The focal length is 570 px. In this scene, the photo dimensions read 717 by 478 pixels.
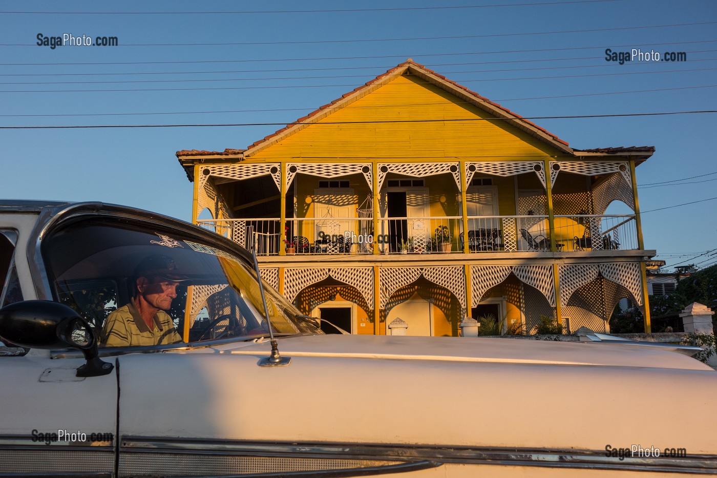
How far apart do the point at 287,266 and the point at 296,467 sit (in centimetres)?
1517

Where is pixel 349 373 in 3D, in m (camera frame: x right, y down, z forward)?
(-0.03, 0.37, 1.58)

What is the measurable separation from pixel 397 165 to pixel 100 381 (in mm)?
15859

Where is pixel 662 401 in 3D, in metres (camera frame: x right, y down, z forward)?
(0.78, 0.42, 1.48)

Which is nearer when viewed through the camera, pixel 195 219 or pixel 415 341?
pixel 415 341

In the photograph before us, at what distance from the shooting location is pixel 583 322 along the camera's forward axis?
18.7 metres

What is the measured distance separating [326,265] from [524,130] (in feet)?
24.1

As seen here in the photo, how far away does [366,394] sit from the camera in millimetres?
1507

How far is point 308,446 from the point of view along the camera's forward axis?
1.43 metres

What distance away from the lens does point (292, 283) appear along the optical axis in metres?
16.5

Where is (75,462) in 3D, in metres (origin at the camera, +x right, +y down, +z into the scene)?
(-0.71, 0.56, 1.44)

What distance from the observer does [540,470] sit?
139 cm

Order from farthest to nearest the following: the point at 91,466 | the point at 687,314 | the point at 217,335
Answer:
the point at 687,314, the point at 217,335, the point at 91,466

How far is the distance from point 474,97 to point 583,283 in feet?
21.0

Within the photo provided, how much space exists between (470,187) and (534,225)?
7.68 ft

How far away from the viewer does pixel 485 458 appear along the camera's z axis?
1.40m

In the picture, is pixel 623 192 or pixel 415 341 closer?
pixel 415 341

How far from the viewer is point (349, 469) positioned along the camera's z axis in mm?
1410

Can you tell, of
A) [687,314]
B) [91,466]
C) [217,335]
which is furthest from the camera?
[687,314]

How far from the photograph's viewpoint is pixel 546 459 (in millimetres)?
1396

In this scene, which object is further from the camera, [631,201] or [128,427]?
[631,201]

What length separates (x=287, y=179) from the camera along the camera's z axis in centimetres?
1692

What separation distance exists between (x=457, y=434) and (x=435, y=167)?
16.0 meters
